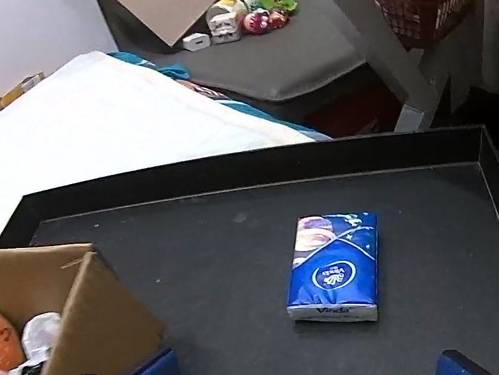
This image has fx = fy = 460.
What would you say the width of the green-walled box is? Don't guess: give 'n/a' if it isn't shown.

n/a

For this image, determine the depth of the blue tissue pack. Don't guess: give 'n/a' if it isn't shown.

261 mm

Let me know the depth of the black tray located at x=233, y=270. Don't guess: give 'n/a' if it isn't shown.

304 mm

Find any box and give the pixel. Don't guess: give 'n/a' if it isn't shown.

x=97, y=312

